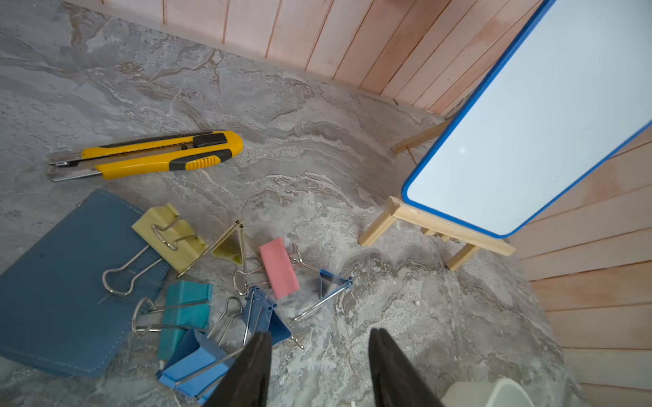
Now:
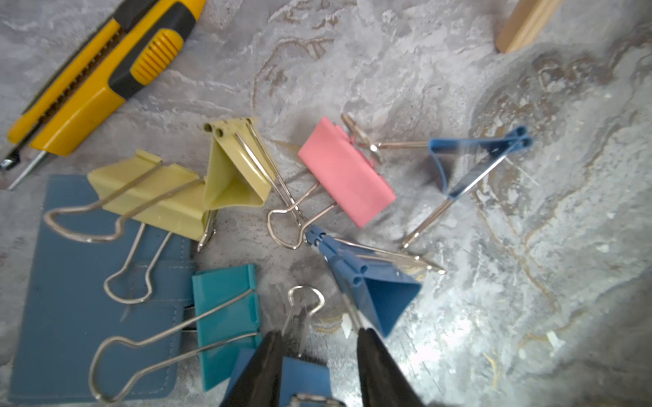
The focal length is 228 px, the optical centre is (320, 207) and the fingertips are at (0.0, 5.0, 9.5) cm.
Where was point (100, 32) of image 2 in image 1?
[180, 137]
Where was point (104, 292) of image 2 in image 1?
[100, 279]
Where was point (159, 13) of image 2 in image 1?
[217, 148]
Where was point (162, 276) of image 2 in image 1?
[141, 284]
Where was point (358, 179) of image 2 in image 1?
[285, 274]
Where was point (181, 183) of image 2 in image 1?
[188, 234]
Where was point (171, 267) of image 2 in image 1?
[150, 280]
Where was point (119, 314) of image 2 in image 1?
[98, 298]
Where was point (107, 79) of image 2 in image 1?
[171, 159]
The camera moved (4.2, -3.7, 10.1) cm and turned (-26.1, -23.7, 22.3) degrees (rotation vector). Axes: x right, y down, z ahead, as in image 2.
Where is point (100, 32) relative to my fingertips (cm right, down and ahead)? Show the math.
Match in image 1: (180, 137)
Lens distortion: small
Without the rotation = (180, 137) rotated by (26.1, 23.7, -22.3) degrees = (237, 74)
Shift in x = 237 - 100 = 137 px
Pixels from centre = 237 - 320 = -83 px
Depth = (focal length * move right - pixels from centre * move ahead) / shift = (228 * 4.2 - (-83) * 10.1) / 137 = (957.6 - (-838.3)) / 137 = 1795.9 / 137 = 13.1 cm
Right of the camera ≈ -12.6 cm
Down from the camera ≈ -9.5 cm
Offset = (right, down, depth) - fingertips = (-12.6, -9.5, 13.1) - (0.0, 5.0, 9.5) = (-12.6, -14.5, 3.6) cm
Between the fingers? no
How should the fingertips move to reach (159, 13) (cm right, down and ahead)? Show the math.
Match in image 1: (217, 148)
Lens distortion: small
Without the rotation = (217, 148) rotated by (26.1, 23.7, -22.3) degrees = (270, 64)
Shift in x = 270 - 159 = 111 px
Pixels from centre = 270 - 320 = -50 px
Depth = (focal length * move right - pixels from centre * move ahead) / shift = (228 * 4.2 - (-50) * 10.1) / 111 = (957.6 - (-505)) / 111 = 1462.6 / 111 = 13.2 cm
Right of the camera ≈ -9.3 cm
Down from the camera ≈ -10.6 cm
Offset = (right, down, depth) - fingertips = (-9.3, -10.6, 13.2) - (0.0, 5.0, 9.5) = (-9.3, -15.6, 3.7) cm
Between the fingers? no
